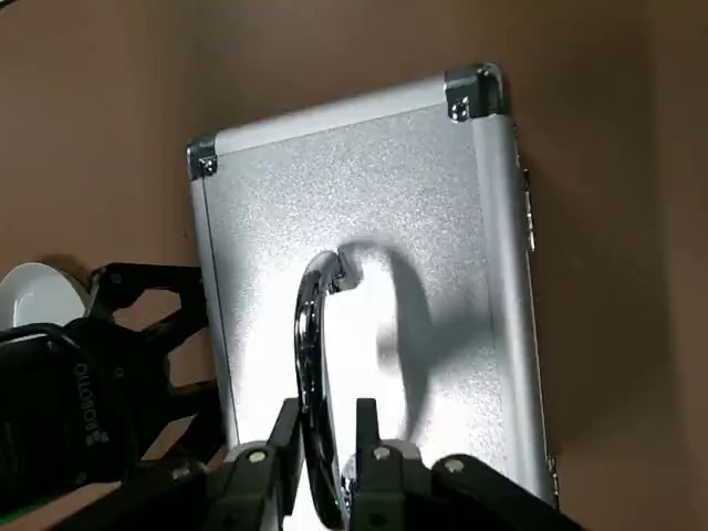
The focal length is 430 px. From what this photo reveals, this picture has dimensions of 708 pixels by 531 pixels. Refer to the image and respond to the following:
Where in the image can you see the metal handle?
(312, 365)

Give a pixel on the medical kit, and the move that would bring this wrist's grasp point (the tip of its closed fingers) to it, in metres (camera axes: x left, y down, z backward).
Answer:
(443,287), offset (-0.045, -0.046, -0.022)

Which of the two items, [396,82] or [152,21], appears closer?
[396,82]

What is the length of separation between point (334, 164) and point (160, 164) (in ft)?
1.010

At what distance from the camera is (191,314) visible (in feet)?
0.828

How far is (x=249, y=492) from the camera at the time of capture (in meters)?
0.092

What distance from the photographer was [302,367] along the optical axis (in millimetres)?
140

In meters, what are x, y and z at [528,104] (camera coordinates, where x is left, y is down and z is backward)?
(-0.122, -0.115, -0.300)

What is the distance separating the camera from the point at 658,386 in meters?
0.285

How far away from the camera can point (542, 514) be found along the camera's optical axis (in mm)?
85

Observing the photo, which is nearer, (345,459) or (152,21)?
(345,459)

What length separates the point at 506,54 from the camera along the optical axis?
30.3cm

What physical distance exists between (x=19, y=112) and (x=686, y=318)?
0.686m

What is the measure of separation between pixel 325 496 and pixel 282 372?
0.266 ft

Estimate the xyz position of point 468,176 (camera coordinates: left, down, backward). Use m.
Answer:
(-0.045, -0.036, -0.170)

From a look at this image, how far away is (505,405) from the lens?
0.566ft

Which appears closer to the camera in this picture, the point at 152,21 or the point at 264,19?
the point at 264,19

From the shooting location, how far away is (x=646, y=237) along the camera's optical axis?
11.03 inches

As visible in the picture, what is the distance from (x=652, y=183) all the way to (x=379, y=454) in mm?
271
